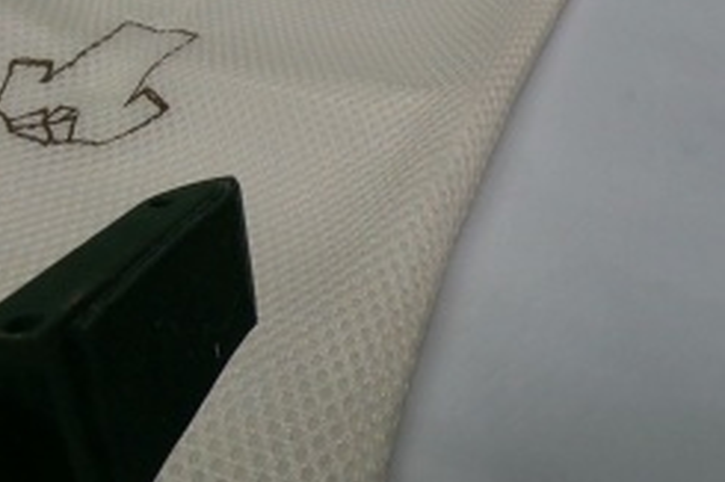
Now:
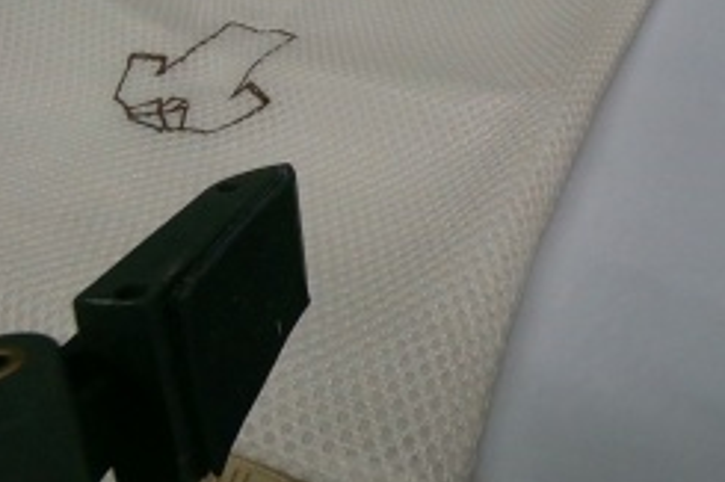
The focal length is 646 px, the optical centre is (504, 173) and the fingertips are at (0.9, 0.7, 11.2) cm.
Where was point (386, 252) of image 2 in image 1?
[289, 268]
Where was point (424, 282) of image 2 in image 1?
[328, 299]
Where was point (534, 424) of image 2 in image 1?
[447, 442]
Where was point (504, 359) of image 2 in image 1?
[414, 375]
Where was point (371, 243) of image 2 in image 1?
[274, 259]
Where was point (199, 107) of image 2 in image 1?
[90, 117]
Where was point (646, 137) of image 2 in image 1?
[562, 134]
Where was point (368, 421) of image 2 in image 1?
[263, 454]
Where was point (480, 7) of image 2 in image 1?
[394, 0]
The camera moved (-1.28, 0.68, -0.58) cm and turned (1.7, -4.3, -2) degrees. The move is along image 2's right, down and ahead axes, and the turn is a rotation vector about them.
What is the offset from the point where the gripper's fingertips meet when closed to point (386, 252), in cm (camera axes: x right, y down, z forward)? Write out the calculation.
Match in image 1: (289, 268)
Lens distortion: small
Corrected for the turn = (289, 268) rotated by (-1.7, 4.3, 2) degrees = (337, 279)
Parallax in x = 337 - 386 = -49 px
Pixels from centre = 337 - 504 = -167 px
Depth = (focal length * move right - pixels from centre * move ahead) / parallax = (646 * (-1.28) - (-167) * (-0.58)) / (-49) = (-826.88 - 96.86) / (-49) = -923.74 / (-49) = 18.9 cm
Right of the camera = (x - centre x) * depth / focal length = (386 - 504) * 18.9 / 646 = -3.5 cm
Down from the camera = (y - centre y) * depth / focal length = (252 - 173) * 18.9 / 646 = 2.3 cm
From the fingertips = (right, down, depth) - fingertips = (-3.5, 2.3, 18.9) - (0.9, 0.7, 11.2) = (-4.4, 1.6, 7.7) cm
If I closed now, would that point be between the fingertips? no
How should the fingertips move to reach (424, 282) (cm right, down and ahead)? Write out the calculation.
Match in image 1: (328, 299)
Lens distortion: small
Corrected for the turn = (328, 299) rotated by (-1.7, 4.3, 2) degrees = (374, 311)
Parallax in x = 374 - 424 = -50 px
Pixels from centre = 374 - 504 = -130 px
Depth = (focal length * move right - pixels from centre * move ahead) / parallax = (646 * (-1.28) - (-130) * (-0.58)) / (-50) = (-826.88 - 75.4) / (-50) = -902.28 / (-50) = 18.0 cm
Right of the camera = (x - centre x) * depth / focal length = (424 - 504) * 18.0 / 646 = -2.2 cm
Down from the camera = (y - centre y) * depth / focal length = (282 - 173) * 18.0 / 646 = 3.0 cm
From the fingertips = (right, down, depth) - fingertips = (-2.2, 3.0, 18.0) - (0.9, 0.7, 11.2) = (-3.1, 2.3, 6.8) cm
If I closed now, would that point be between the fingertips? no
